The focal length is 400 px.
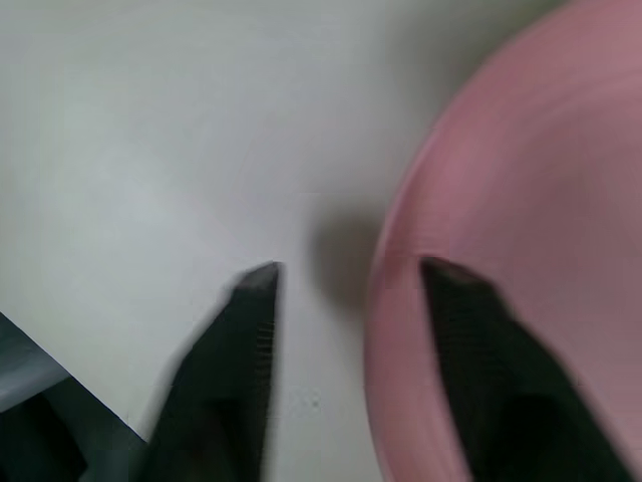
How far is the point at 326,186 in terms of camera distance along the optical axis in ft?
0.390

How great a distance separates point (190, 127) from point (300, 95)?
36mm

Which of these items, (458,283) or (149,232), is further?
(149,232)

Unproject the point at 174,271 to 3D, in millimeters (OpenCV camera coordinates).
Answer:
(-43, 10, 122)

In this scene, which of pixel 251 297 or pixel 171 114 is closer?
pixel 251 297

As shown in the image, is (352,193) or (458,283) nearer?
(458,283)

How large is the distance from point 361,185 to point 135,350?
8.6cm

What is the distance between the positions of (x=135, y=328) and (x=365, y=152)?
8.9 cm

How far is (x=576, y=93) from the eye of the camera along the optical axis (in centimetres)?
10.6

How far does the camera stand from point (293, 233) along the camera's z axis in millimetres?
119

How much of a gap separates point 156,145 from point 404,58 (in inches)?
3.16

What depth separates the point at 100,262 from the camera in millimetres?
124

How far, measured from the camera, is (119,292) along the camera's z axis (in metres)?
0.123

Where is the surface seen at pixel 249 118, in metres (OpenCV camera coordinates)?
(-0.020, -0.037, 0.122)

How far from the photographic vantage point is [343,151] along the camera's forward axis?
11.9 cm

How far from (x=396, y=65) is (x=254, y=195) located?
5.8 centimetres

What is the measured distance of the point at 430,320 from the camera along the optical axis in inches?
3.54

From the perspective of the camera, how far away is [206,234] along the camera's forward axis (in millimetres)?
121

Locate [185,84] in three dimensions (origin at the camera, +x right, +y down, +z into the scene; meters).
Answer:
(-0.041, -0.049, 0.123)

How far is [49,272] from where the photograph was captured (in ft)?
0.409
